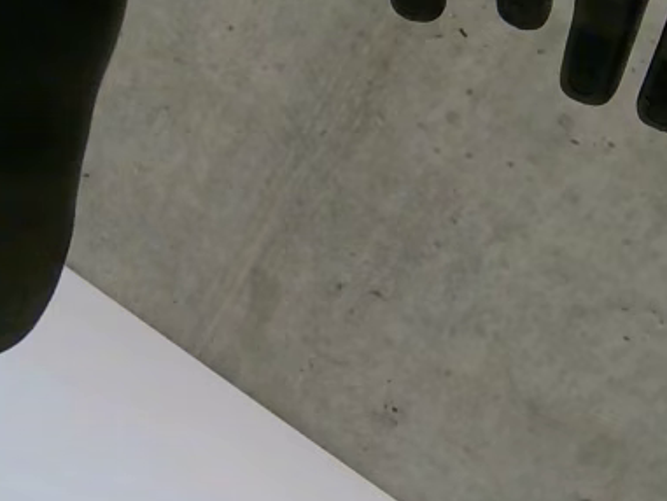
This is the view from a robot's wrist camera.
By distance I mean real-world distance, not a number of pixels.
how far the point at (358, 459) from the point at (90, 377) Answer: 270 mm.
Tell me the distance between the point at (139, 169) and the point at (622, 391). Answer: 541 mm.
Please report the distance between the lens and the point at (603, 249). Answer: 615 mm.
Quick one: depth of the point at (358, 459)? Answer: 699 mm.
